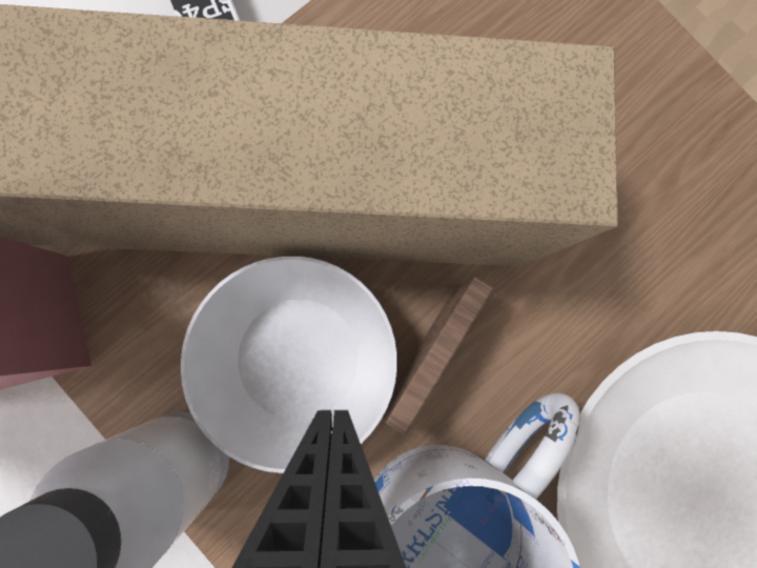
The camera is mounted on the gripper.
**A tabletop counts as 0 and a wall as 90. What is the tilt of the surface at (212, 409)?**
71°

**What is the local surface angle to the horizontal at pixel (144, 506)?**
67°

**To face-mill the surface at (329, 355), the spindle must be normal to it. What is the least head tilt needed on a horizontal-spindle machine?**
90°

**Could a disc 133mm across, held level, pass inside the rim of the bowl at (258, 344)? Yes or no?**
no

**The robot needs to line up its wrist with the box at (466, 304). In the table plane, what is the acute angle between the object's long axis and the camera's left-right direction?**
58°

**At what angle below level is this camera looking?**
83°

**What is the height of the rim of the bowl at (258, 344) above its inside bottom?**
31mm

